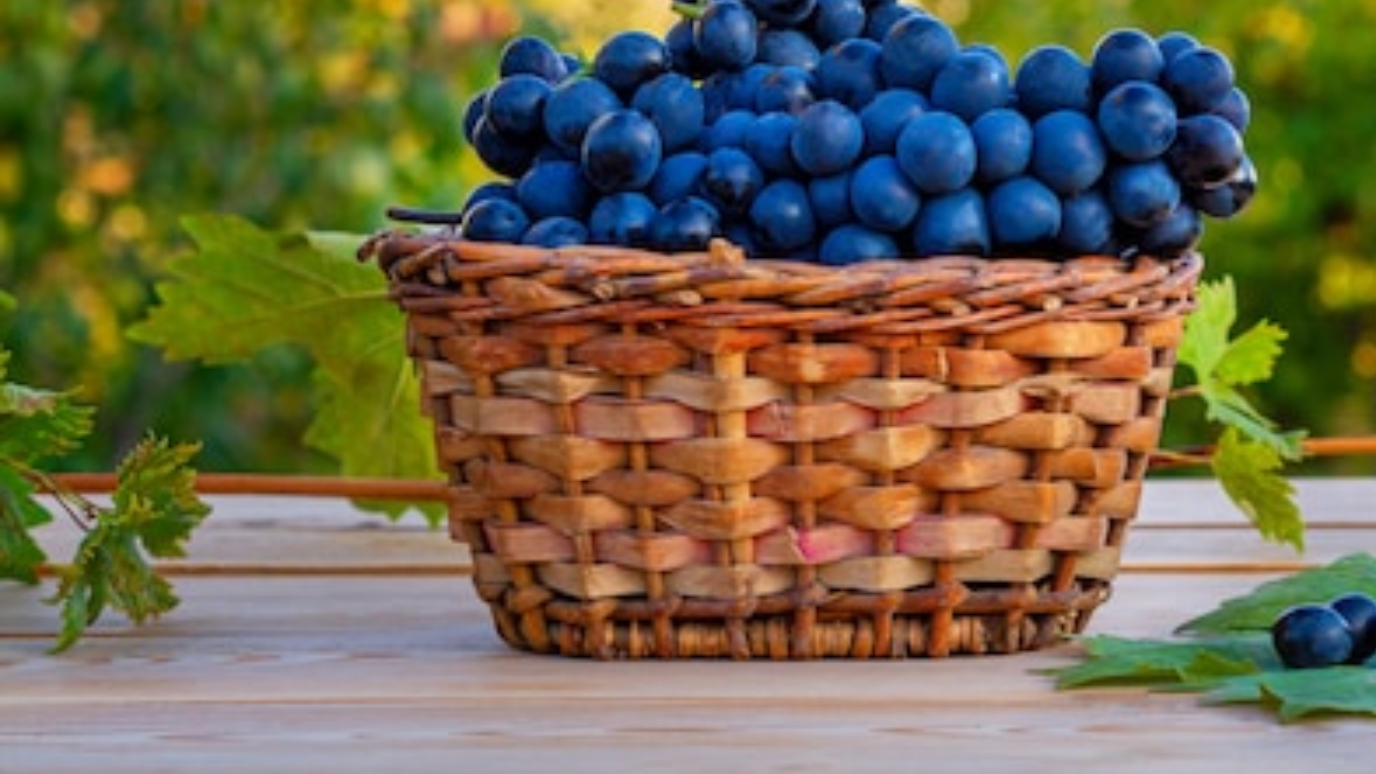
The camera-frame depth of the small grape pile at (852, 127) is 37.4 inches.
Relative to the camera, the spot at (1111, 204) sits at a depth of 37.9 inches.
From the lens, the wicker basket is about 37.3 inches away.
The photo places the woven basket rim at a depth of 36.5 inches.
